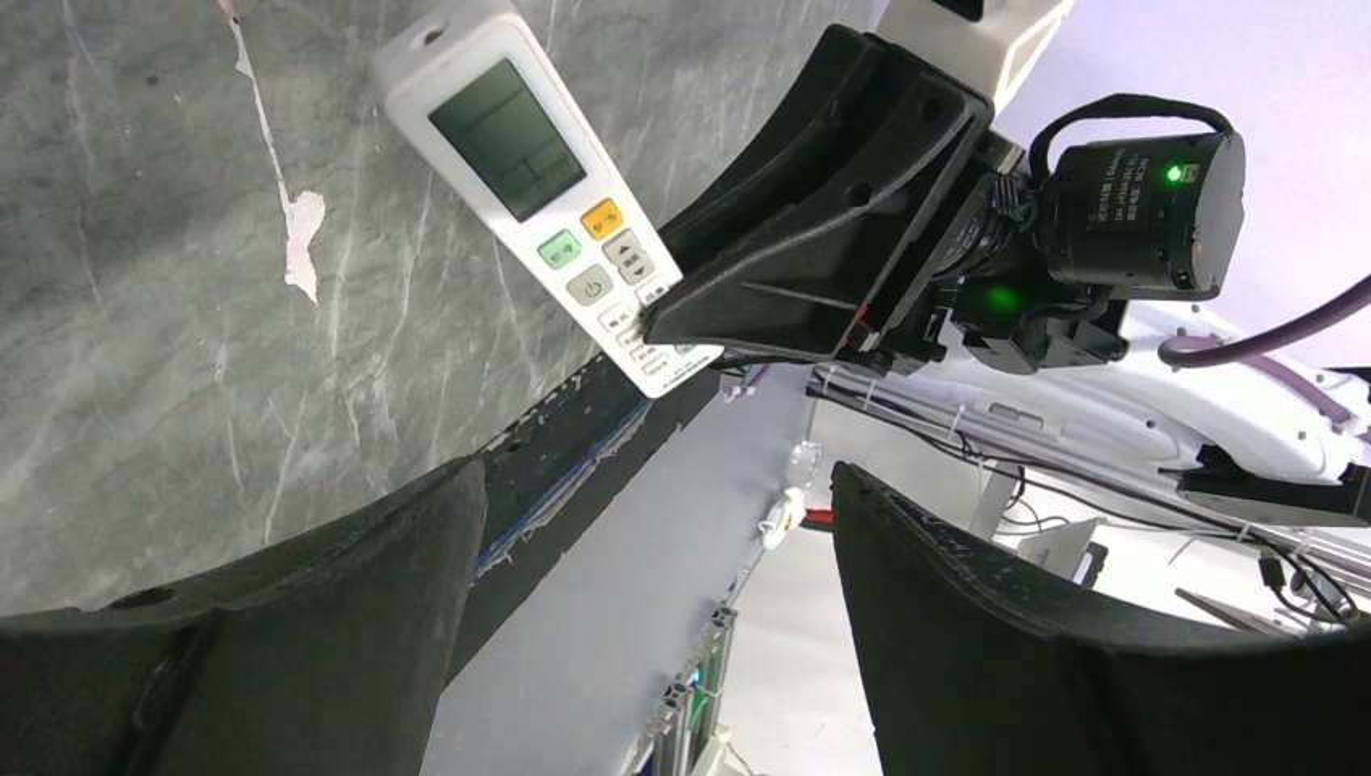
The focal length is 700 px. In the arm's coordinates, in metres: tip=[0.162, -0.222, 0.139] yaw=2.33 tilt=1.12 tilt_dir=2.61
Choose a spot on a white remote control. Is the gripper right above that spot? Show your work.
White remote control: pixel (472, 97)
Where the gripper would land: (251, 323)
Error right in the picture ≈ 0.024 m
Error up in the picture ≈ 0.064 m
Picture right, in the arm's axes = (cos(yaw), sin(yaw)) = (cos(2.33), sin(2.33)) = (-0.688, 0.725)
Picture up, in the arm's axes = (-sin(yaw), cos(yaw)) = (-0.725, -0.688)
Move = error right × picture right + error up × picture up = 0.024 × (-0.688, 0.725) + 0.064 × (-0.725, -0.688) = (-0.063, -0.027) m
Target = tip + move = (0.162, -0.222) + (-0.063, -0.027) = (0.099, -0.249) m
Distance to move = √((-0.063)² + (-0.027)²) = 0.069 m
Lined up (within 0.02 m)? 0.069 ≥ 0.02, so no
